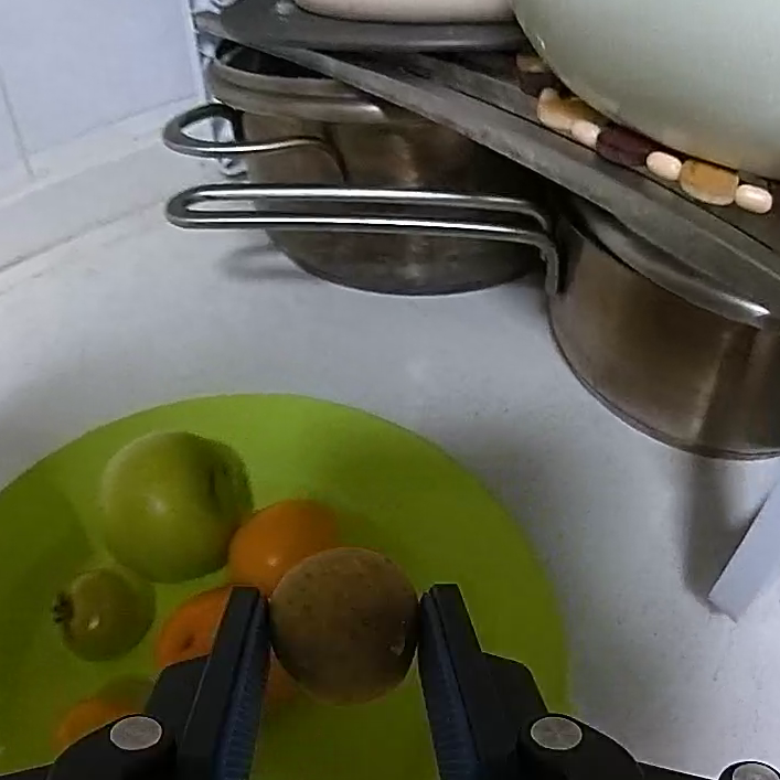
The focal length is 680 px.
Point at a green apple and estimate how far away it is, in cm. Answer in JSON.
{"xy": [177, 497], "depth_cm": 20.5}
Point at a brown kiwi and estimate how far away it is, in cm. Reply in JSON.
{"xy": [348, 606], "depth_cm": 11.2}
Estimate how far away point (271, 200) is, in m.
0.282
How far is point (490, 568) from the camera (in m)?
0.209
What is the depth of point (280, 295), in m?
0.353
